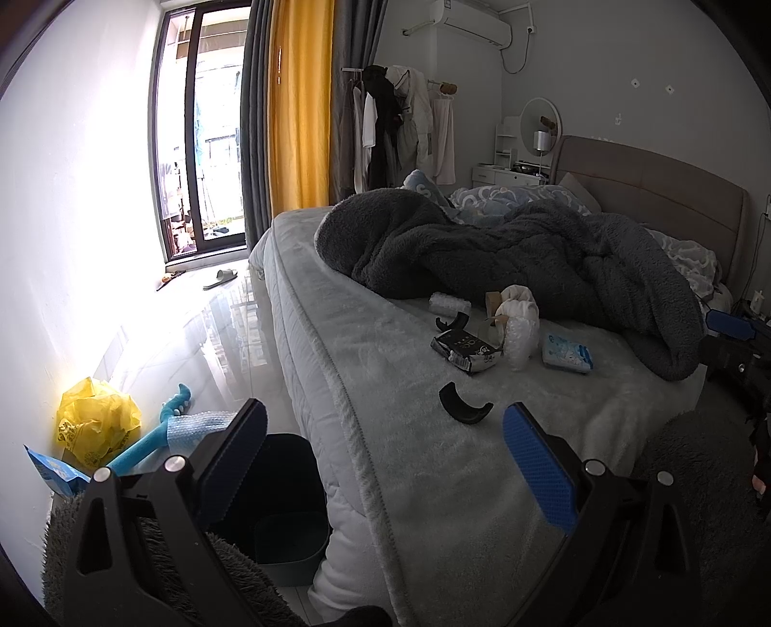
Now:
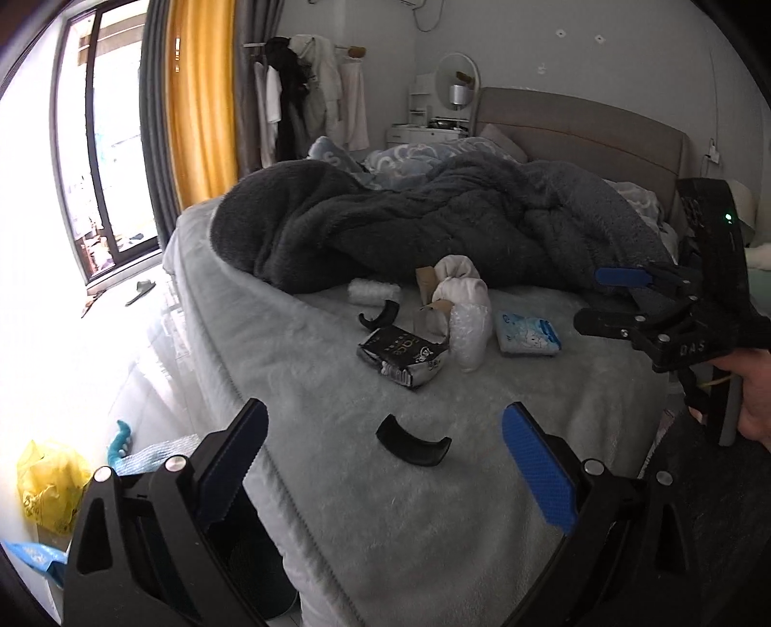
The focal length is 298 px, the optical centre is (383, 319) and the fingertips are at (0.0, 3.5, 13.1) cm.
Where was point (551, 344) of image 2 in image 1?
[585, 364]
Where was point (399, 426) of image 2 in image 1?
[456, 393]
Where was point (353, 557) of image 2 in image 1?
[401, 481]
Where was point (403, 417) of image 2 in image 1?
[460, 391]
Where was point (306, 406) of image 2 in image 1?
[387, 372]
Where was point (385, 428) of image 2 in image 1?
[446, 390]
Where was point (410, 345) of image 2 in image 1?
[473, 343]
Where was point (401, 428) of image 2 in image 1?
[457, 395]
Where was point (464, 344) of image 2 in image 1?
[514, 347]
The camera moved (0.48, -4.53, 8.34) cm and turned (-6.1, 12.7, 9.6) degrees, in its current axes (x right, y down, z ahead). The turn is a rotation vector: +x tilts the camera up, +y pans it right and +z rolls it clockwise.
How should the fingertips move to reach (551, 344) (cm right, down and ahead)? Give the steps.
In image 1: (585, 364)
Lens distortion: too large to triangulate
Depth by eye ≈ 28.4 cm
Right of the camera ≈ 18.3 cm
Down from the camera ≈ 2.7 cm
From the fingertips = (right, down, depth) - fingertips = (18.3, 2.7, 28.4) - (0.0, 3.5, 13.1) = (18.3, -0.8, 15.3) cm
Between the fingers? no
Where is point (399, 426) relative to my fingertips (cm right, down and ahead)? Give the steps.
In image 1: (456, 393)
Lens distortion: small
Without the rotation = (456, 393) rotated by (6.1, -12.7, -9.6) degrees = (396, 351)
Shift in y = 351 - 426 = -75 px
Pixels from centre = 351 - 319 = 32 px
Depth = (focal length * move down - pixels from centre * move ahead) / shift = (298 * (-4.53) - 32 * 8.34) / (-75) = (-1349.94 - 266.88) / (-75) = -1616.82 / (-75) = 21.6 cm
Right of the camera ≈ 1.2 cm
Down from the camera ≈ 8.1 cm
From the fingertips = (right, down, depth) - fingertips = (1.2, 8.1, 21.6) - (0.0, 3.5, 13.1) = (1.2, 4.6, 8.5) cm
Between the fingers? no
